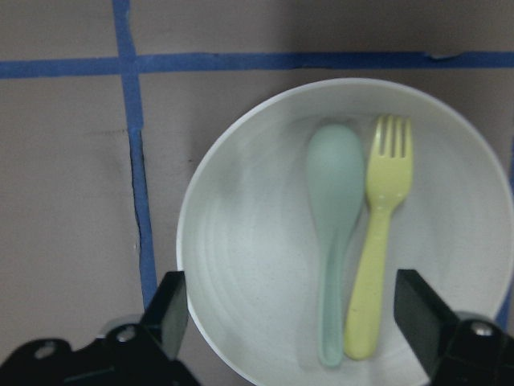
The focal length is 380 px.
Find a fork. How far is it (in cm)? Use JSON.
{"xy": [377, 242], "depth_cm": 23.0}
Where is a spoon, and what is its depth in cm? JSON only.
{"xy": [333, 209], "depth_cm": 22.6}
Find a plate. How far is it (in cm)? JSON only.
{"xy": [250, 266], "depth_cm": 24.3}
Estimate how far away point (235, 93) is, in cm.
22.5
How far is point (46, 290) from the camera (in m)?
0.245
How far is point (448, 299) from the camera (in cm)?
24.5
